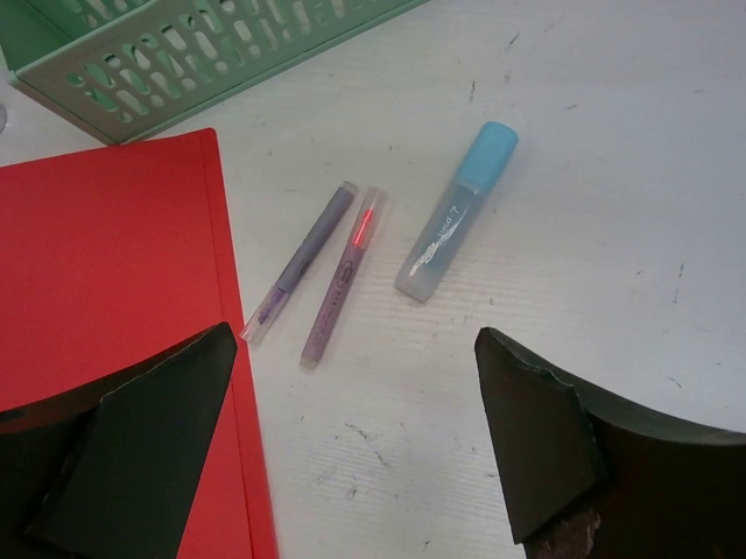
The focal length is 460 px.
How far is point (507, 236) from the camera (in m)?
0.281
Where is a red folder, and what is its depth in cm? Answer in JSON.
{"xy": [118, 268], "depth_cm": 30.4}
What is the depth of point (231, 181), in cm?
31.1
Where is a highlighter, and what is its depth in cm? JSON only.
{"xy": [423, 270], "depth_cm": 28.3}
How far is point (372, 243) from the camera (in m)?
0.292
